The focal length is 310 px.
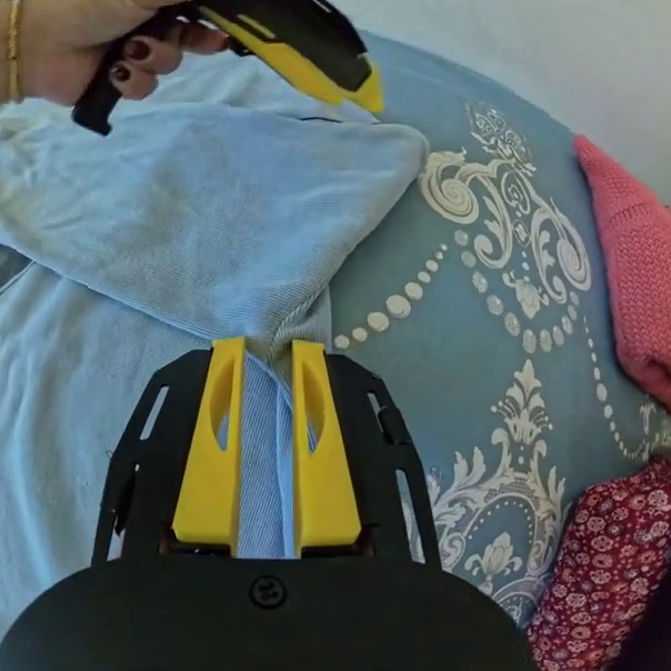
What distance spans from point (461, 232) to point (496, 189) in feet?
0.35

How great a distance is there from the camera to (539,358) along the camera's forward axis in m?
0.29

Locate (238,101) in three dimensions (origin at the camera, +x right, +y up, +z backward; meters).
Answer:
(-0.101, 0.280, -0.299)

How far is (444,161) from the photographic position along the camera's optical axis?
0.33 meters

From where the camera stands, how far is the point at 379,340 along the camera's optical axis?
253 millimetres

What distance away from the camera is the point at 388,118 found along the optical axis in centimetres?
33.2

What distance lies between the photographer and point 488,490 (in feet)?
0.78

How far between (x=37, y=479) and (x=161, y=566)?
0.811ft

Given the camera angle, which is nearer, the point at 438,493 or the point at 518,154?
the point at 438,493

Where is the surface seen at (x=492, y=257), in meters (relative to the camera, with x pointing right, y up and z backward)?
(0.166, 0.081, -0.305)

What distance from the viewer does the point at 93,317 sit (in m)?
0.20

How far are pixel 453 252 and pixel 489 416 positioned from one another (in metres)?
0.15

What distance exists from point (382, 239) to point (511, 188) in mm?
220

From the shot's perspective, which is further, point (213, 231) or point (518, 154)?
point (518, 154)

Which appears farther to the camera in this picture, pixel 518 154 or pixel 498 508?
pixel 518 154

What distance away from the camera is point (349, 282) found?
26.3cm

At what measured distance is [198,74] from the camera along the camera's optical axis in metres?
0.31

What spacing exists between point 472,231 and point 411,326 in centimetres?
13.7

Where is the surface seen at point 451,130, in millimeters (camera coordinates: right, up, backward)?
(164, 266, -354)

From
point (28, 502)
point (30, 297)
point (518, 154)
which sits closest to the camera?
point (28, 502)

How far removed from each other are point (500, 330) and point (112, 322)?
0.34m

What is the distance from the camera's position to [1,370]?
0.17 m

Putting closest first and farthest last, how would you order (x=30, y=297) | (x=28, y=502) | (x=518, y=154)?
(x=28, y=502), (x=30, y=297), (x=518, y=154)
